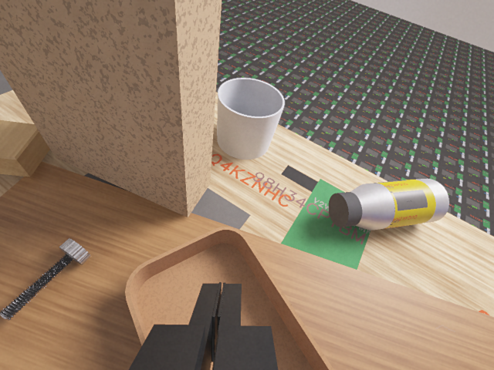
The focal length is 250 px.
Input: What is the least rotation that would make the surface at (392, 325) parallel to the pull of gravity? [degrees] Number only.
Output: 90
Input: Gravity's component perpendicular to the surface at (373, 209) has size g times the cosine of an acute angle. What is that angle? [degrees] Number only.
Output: 42
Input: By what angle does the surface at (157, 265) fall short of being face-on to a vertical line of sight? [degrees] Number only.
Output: 90
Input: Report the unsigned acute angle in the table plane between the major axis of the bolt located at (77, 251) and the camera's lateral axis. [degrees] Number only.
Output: 61
